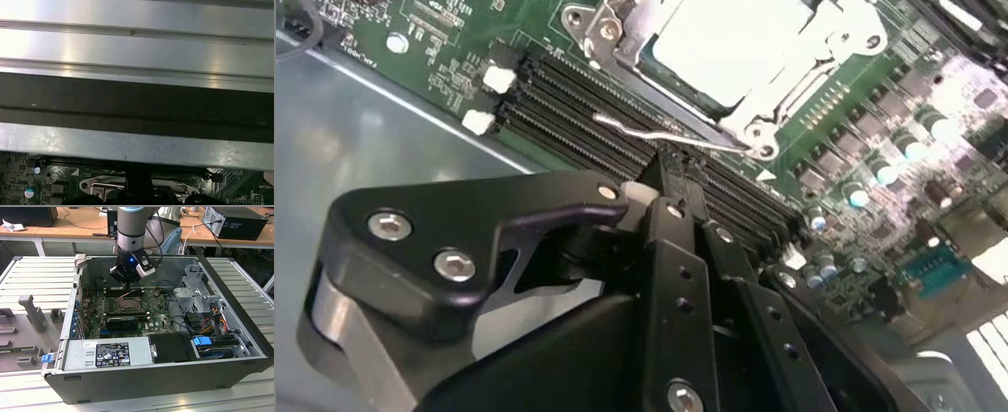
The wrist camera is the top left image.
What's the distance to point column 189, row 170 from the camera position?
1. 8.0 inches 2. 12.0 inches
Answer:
1
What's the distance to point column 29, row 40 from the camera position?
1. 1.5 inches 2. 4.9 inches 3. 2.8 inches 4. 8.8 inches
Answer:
4
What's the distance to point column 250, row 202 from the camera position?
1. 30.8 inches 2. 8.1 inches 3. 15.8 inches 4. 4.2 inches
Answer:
2
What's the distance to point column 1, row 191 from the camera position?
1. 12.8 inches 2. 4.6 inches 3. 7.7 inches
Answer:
3
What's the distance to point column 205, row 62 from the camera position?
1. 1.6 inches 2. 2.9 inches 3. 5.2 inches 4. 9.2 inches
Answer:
4
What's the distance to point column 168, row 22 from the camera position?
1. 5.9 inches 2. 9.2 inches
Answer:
2
